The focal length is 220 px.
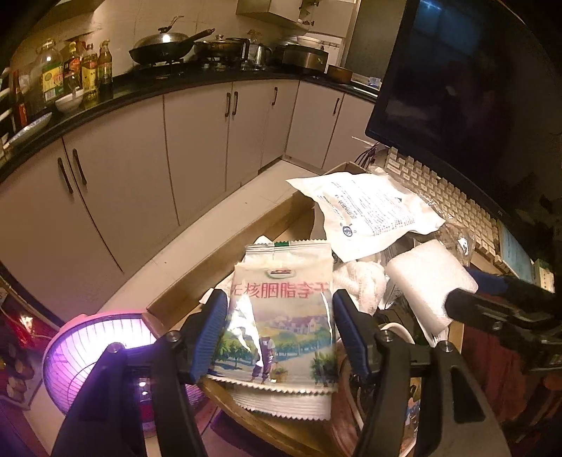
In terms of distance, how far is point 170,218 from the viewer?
3.113 ft

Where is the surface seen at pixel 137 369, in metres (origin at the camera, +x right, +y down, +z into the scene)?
(-0.056, 0.052, 0.058)

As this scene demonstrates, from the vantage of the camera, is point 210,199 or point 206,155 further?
point 210,199

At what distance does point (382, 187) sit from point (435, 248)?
95 millimetres

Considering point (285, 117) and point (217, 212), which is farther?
point (285, 117)

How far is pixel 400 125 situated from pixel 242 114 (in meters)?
0.917

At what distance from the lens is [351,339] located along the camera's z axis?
0.081 meters

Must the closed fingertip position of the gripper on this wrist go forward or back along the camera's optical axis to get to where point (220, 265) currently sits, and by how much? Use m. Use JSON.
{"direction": "forward", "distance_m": 0.027}

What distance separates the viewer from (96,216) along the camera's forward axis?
21.48 inches

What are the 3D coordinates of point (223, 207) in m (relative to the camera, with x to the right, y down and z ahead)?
(-0.345, -0.168, 1.280)

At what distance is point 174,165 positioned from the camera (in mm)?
799

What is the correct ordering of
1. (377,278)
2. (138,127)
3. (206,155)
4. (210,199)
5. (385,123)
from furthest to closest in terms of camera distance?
(210,199)
(206,155)
(138,127)
(385,123)
(377,278)

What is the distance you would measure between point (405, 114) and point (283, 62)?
1458mm

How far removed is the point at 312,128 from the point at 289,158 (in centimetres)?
34.9

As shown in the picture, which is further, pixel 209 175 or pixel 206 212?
pixel 206 212

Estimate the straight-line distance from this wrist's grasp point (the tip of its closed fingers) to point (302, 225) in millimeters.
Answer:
109

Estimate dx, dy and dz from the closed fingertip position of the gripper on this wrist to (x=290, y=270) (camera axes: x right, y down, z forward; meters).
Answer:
(0.007, -0.013, 0.003)

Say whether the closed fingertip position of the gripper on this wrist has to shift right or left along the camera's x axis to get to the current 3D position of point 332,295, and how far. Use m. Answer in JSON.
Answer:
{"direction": "right", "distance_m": 0.030}

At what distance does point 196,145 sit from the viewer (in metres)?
0.858

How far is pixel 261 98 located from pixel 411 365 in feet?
4.328

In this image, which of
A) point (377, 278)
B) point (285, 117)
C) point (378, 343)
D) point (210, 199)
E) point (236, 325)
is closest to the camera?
point (378, 343)

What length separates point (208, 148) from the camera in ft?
3.091

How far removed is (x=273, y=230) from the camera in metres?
0.200

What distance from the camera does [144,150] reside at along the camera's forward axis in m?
0.620

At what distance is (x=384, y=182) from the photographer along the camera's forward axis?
235 mm

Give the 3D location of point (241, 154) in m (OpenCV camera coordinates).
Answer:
(-0.234, -0.486, 1.219)

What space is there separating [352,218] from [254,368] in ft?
0.462
